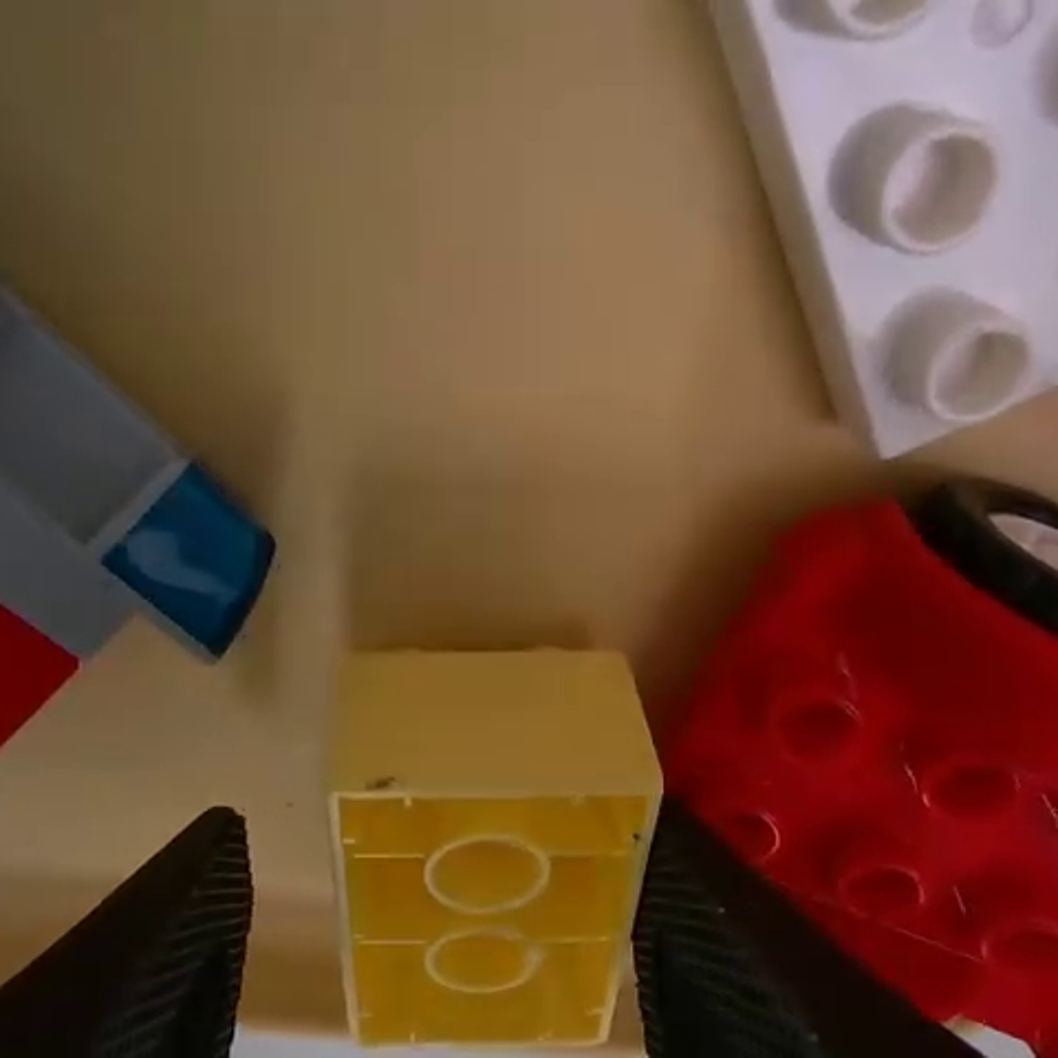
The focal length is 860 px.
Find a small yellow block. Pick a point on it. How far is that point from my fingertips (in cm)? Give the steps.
Where the fingertips would meet: at (442, 849), depth ≈ 9.5 cm
Small yellow block: at (486, 851), depth ≈ 9.0 cm
Ahead = object depth − fingertip depth = 9.0 − 9.5 = -0.5 cm
Right of the fingertips ≈ 0.5 cm
Down from the fingertips ≈ -0.2 cm
Distance = √(ahead² + right² + down²) = √((-0.5)² + 0.5² + (-0.2)²) = 0.7 cm
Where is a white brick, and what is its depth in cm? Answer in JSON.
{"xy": [948, 210], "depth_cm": 6.6}
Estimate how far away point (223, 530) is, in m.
0.083
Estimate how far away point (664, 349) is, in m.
0.083
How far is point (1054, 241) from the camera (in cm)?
6.9
